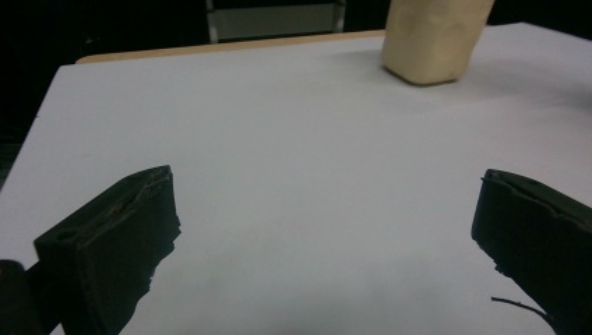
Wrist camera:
From where this photo was taken, how far away is the surface at [226, 13]?
[a] 541 cm
[b] 294 cm
[c] 160 cm
[c] 160 cm

Estimate the distance from the camera to the surface at [359, 229].
[a] 18 cm
[b] 31 cm
[c] 51 cm
[a] 18 cm

What's the range from the camera to the surface at [538, 179]?
[a] 46 cm
[b] 23 cm
[b] 23 cm

Find the distance between the surface at [41, 180] and the camera.
[a] 43 cm
[b] 21 cm
[c] 88 cm
[b] 21 cm

Find the depth of the surface at [20, 166].
[a] 87 cm
[b] 22 cm
[c] 44 cm
[b] 22 cm

Please tell me the depth of the surface at [203, 261] as seen from the camera.
[a] 16 cm
[b] 35 cm
[a] 16 cm

how far the surface at [359, 229] from the surface at [226, 13]
[a] 88 cm
[b] 171 cm
[b] 171 cm

How long would a straight line from the surface at [20, 166] to the surface at [474, 123] be?
[a] 27 cm
[b] 38 cm
[c] 19 cm
[b] 38 cm

